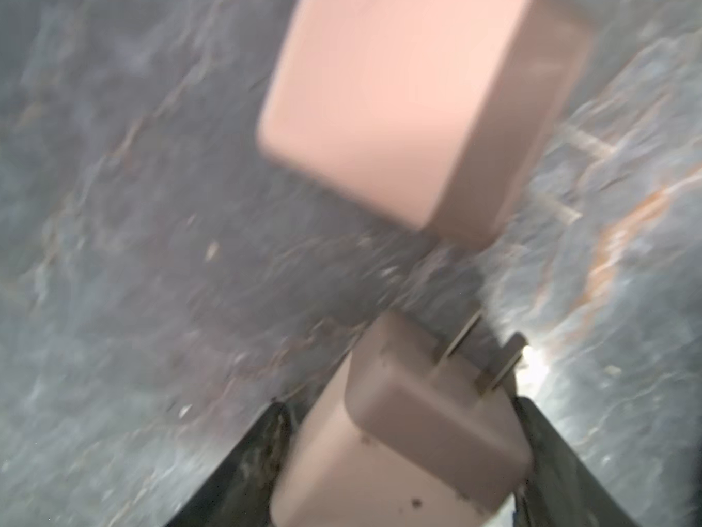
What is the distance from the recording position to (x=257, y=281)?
89mm

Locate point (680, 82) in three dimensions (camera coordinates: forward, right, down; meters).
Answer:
(0.067, 0.074, -0.038)

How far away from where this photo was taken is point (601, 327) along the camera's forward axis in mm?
84

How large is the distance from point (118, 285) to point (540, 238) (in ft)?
0.338

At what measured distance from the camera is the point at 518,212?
3.08 inches

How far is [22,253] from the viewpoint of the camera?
92 millimetres

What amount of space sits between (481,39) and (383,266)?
50 mm

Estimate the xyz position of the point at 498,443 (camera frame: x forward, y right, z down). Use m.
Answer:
(0.067, 0.029, 0.033)

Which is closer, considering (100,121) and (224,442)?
(100,121)

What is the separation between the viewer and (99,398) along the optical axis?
101 mm

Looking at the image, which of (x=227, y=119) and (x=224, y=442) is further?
(x=224, y=442)

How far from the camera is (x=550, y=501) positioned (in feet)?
0.227

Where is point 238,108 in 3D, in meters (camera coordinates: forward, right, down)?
(0.078, -0.024, -0.032)

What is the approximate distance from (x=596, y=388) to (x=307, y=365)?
0.255 ft

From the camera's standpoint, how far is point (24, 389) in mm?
102

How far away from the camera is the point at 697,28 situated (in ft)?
0.210

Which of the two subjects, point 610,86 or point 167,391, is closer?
point 610,86

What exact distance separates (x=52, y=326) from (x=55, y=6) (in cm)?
6.8

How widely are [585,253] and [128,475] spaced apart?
5.26 inches

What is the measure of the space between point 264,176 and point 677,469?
13.6cm

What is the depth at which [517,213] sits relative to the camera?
0.257 ft
